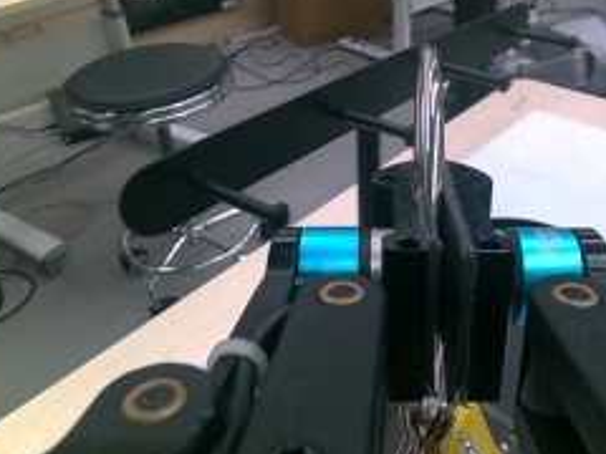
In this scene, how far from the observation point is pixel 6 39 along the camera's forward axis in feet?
4.92

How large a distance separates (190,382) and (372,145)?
205 millimetres

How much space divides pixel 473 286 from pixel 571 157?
48.4 centimetres

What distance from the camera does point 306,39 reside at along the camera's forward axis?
2.46m

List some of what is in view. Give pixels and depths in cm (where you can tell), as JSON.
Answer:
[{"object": "black peg rack", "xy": [349, 109], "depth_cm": 22.0}, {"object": "metal key ring", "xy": [427, 117]}]

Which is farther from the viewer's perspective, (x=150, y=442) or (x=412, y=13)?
(x=412, y=13)

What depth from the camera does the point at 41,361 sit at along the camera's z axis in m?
1.23

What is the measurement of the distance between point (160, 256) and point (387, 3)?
1.75 m

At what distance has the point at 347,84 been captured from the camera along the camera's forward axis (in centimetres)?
21.6

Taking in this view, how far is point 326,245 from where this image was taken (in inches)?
3.66

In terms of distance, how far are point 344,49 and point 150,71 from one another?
1.52 meters

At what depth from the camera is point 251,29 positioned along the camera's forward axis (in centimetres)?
268.2

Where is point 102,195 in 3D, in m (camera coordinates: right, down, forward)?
(-0.583, -0.096, 1.699)

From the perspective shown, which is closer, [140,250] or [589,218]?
[589,218]

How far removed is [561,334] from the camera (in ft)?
0.21

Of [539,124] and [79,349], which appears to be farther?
[79,349]

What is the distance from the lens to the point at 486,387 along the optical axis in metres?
0.09

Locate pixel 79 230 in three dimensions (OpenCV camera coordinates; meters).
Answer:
(-0.594, 0.007, 1.566)
